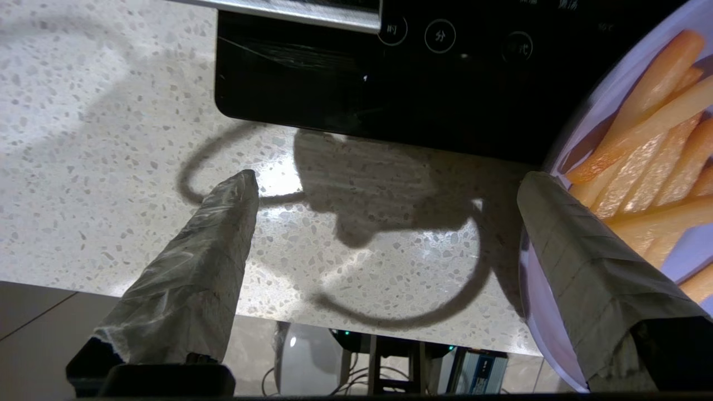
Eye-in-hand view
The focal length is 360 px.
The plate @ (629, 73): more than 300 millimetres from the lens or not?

no

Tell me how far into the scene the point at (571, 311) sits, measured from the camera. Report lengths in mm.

94

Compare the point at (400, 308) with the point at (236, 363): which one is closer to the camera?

point at (400, 308)

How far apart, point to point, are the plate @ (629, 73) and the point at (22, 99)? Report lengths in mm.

254

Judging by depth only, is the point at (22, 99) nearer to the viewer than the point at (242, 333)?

yes

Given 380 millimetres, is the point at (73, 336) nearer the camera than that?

no

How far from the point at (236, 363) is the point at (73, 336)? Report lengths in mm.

563

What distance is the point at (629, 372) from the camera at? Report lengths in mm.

71

